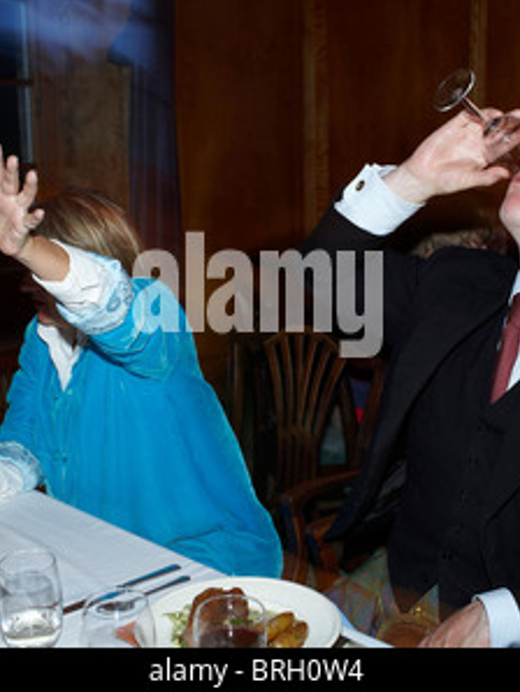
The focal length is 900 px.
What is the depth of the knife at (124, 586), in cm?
142.2
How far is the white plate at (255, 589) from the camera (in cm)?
129.6
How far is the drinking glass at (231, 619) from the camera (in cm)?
105.6
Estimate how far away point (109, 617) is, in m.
1.27
